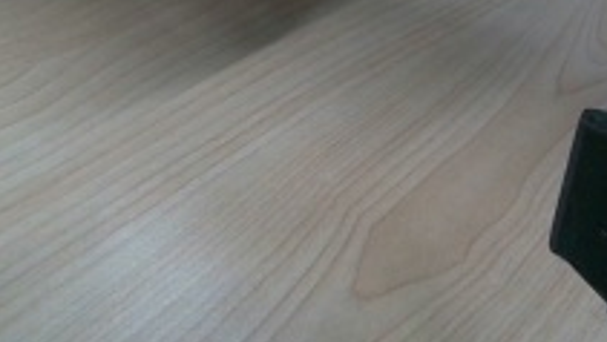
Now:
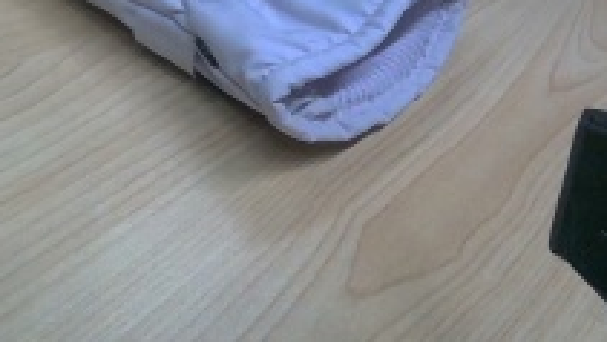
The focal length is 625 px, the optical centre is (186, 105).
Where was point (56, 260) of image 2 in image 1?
[62, 262]
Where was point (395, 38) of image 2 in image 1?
moved
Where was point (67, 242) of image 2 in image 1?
[74, 245]
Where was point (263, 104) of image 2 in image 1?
moved
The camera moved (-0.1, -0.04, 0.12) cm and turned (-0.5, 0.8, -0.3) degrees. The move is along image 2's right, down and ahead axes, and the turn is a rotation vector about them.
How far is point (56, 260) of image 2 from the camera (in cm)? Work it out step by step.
Match in image 1: (62, 262)
Lens distortion: small
Without the rotation = (62, 262) rotated by (0.5, -0.8, 0.3) degrees = (52, 256)
Parallax in x = 52 - 56 = -4 px, too small to triangulate
Estimated depth ~ 15.1 cm
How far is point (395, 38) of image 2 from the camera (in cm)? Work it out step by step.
Match in image 1: it moved, so can't triangulate
Estimated depth ~ 19.8 cm
